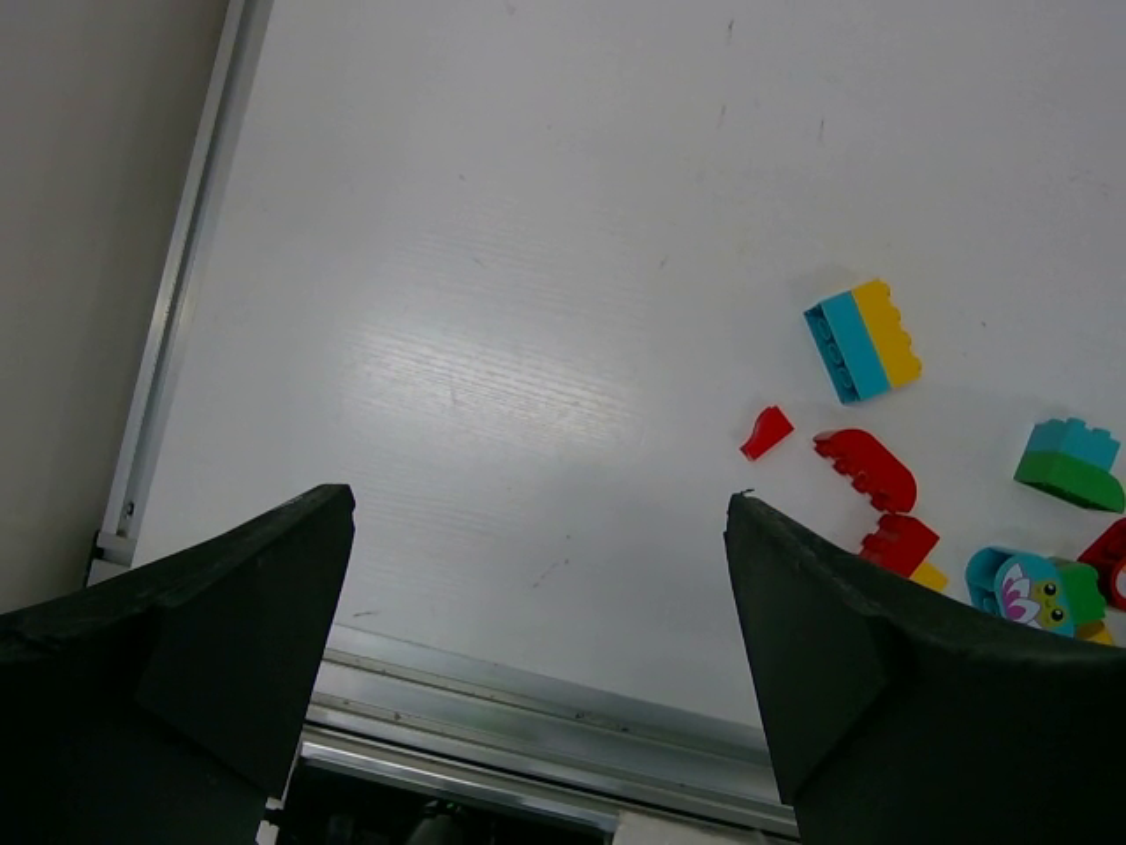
Input: Would a 60 mm slot accommodate the red lego at 857,456 widthwise? (Y/N)
Output: Y
Input: Compute the norm of the vector from the yellow brick at 873,298 to the red lego at 857,456.
Output: 94 mm
Input: Along its longest axis, how long is the red lego at 857,456?
Output: 63 mm
